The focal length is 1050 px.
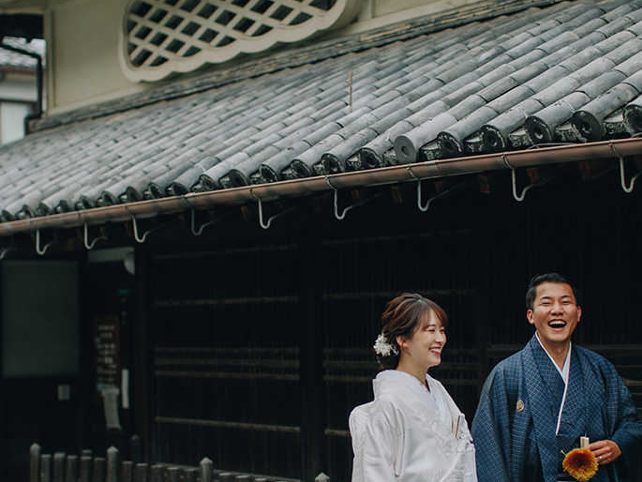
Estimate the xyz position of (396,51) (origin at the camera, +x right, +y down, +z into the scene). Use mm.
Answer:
(655, -1633, 9131)

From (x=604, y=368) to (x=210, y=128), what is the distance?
17.1 feet

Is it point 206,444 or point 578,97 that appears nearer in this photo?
point 578,97

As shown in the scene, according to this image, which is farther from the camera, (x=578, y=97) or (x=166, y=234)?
(x=166, y=234)

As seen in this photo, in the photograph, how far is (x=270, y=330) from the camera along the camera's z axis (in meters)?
8.82

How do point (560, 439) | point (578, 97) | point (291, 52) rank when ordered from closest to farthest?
point (560, 439) < point (578, 97) < point (291, 52)

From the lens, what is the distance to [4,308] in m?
11.6

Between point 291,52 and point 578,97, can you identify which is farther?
point 291,52

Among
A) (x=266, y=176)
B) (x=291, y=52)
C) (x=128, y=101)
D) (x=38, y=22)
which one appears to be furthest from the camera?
(x=38, y=22)

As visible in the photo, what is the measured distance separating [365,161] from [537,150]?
47.6 inches

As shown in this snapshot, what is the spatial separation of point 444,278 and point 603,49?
191cm

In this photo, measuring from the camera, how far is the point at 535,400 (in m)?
4.80

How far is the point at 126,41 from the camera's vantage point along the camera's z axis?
12.5 meters

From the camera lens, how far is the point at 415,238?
766 cm

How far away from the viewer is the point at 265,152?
7.42 meters

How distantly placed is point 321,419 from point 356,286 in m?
1.11

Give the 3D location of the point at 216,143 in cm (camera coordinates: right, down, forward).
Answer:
(-84, -79, 851)

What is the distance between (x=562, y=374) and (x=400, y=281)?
118 inches

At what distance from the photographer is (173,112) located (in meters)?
10.9

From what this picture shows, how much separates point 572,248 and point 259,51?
5.11m

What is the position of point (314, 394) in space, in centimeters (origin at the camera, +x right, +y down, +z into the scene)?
(-5, 122, 832)

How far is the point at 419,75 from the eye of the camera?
7894 mm

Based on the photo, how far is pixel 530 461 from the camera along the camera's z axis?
4763 millimetres
